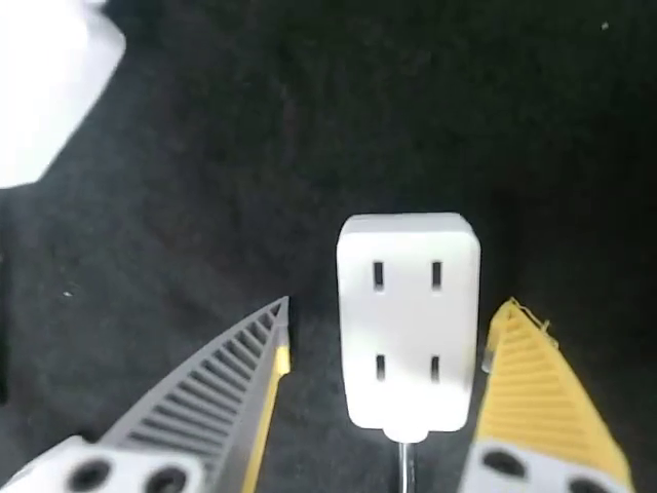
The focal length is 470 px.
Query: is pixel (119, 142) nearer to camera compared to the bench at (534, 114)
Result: no
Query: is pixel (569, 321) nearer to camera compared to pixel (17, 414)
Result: yes
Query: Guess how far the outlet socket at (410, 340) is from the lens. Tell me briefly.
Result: The outlet socket at (410, 340) sits 11.1 centimeters from the camera.
